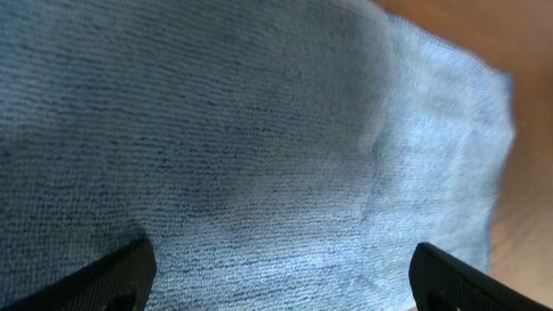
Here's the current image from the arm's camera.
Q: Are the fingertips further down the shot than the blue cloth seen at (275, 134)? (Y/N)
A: Y.
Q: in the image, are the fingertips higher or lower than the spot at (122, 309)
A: Higher.
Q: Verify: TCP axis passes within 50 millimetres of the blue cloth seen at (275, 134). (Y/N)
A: Y.
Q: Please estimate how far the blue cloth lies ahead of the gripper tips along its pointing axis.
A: 36 millimetres.
